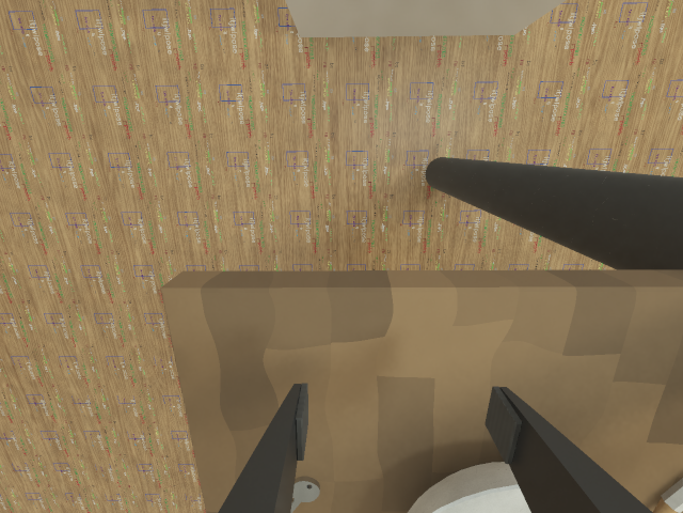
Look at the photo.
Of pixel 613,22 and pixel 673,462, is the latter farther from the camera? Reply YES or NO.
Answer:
NO
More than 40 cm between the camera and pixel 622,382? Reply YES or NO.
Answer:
NO
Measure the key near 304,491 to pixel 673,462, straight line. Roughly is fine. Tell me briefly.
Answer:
Looks like 25 cm.
